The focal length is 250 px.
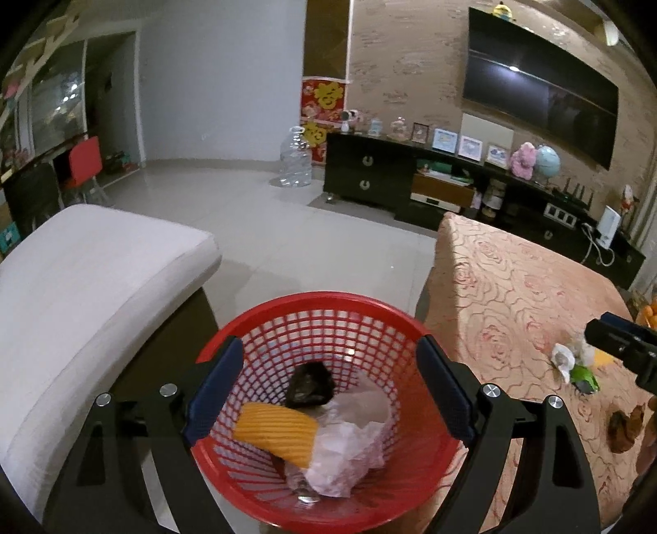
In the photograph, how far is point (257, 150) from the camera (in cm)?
196.0

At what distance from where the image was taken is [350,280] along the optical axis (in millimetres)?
987

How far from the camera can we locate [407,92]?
1.292 metres

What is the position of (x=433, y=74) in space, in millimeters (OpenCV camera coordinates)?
(670, -1276, 1147)

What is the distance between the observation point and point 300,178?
1.728 metres

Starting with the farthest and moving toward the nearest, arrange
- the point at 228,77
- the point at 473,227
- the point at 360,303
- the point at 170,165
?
1. the point at 170,165
2. the point at 228,77
3. the point at 473,227
4. the point at 360,303

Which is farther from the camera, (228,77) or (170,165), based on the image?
(170,165)

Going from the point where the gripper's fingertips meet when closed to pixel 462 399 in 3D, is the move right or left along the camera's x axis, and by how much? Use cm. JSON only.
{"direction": "right", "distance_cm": 4.4}

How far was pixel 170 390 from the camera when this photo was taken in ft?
0.215

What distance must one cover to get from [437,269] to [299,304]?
1.238 ft

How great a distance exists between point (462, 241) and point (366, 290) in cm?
50.9

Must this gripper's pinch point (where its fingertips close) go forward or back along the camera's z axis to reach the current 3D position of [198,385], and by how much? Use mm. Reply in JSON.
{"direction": "back", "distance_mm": 59}

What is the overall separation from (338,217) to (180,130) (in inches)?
85.57

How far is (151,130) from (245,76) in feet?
5.314

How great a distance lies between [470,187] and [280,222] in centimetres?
106.5

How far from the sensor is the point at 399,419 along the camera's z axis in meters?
0.220

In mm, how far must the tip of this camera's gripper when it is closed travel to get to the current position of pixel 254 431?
134

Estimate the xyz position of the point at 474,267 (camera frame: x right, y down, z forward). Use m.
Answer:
(0.266, -0.011, 0.407)

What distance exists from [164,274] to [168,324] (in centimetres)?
10.2

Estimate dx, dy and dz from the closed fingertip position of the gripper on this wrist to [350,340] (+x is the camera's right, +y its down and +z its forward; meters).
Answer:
(0.024, 0.037, 0.135)

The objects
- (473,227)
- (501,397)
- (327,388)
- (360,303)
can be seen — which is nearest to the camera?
(501,397)

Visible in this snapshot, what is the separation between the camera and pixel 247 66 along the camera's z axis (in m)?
1.487

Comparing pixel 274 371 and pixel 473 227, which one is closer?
pixel 274 371

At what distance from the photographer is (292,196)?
160.1cm

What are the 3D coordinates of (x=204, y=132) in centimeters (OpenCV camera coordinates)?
(-121.7, -138.6, 200.3)

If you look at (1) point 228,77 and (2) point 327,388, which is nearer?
(2) point 327,388

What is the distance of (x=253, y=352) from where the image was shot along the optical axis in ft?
0.768
